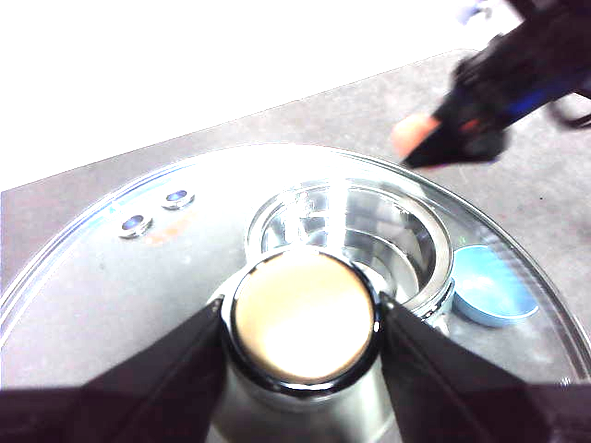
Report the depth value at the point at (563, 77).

Close to 30.2 centimetres.

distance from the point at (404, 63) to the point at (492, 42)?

Estimated: 83.1 centimetres.

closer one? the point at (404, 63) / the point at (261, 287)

The nearer one is the point at (261, 287).

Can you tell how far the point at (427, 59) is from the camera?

The depth is 112.1 centimetres.

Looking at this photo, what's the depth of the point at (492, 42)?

Approximately 33.6 centimetres.

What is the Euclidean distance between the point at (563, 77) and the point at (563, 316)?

About 20.6 centimetres.

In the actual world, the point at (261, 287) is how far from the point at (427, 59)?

That's roughly 115.9 centimetres.

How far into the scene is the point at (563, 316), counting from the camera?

Looks like 17.6 centimetres.

